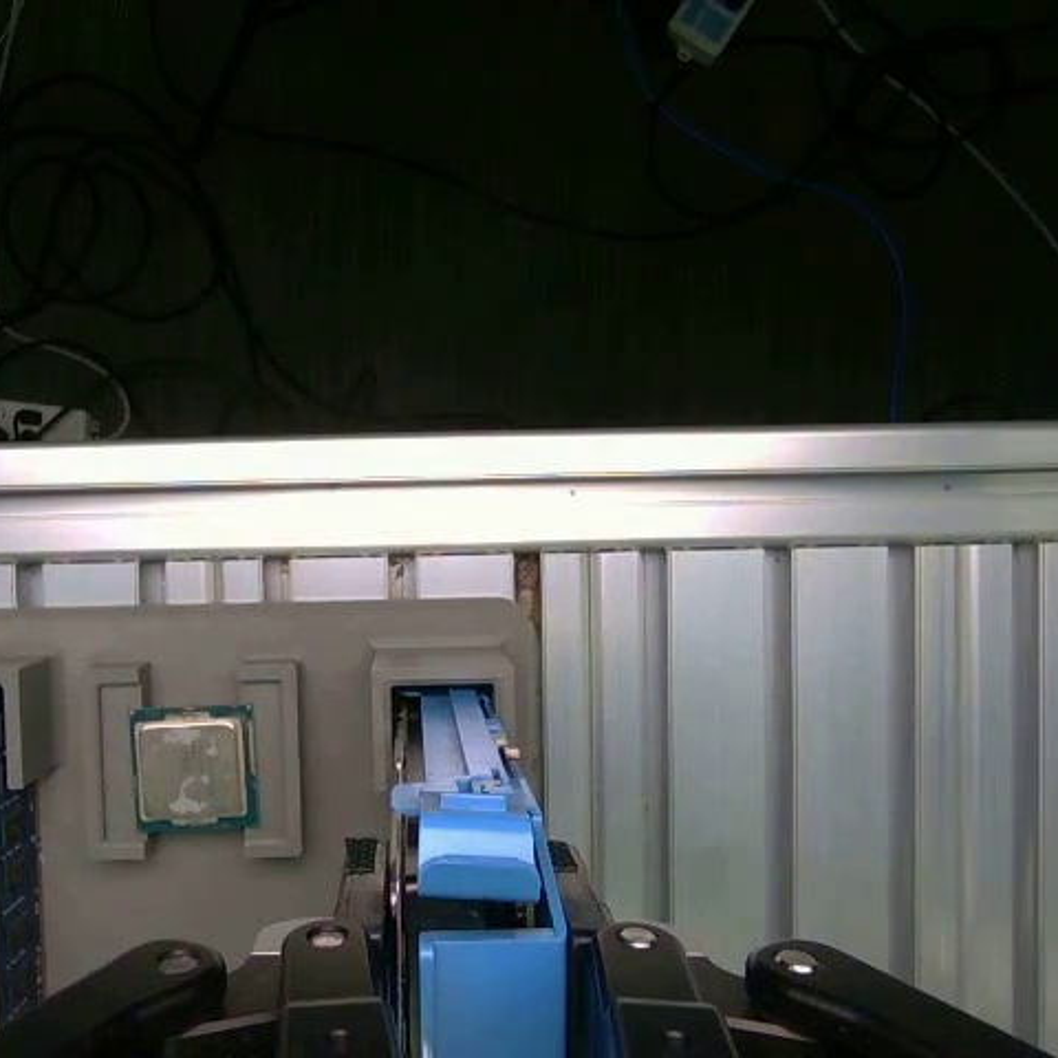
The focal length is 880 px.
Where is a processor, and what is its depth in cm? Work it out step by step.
Pixel: (195, 770)
Opposite edges: (190, 708), (197, 829)
Size in the image = sqrt((197 - 190)**2 + (829 - 708)**2) = 121 px
Physical size ~ 3.7 cm
Depth = focal length * physical size / size in the image = 880 * 3.7 / 121 = 26.9 cm
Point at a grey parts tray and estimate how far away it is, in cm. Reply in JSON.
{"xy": [303, 642], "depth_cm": 27.0}
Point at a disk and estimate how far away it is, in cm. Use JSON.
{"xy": [474, 964], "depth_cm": 11.3}
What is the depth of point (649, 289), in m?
1.09
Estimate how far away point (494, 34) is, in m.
1.08
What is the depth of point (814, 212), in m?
1.09
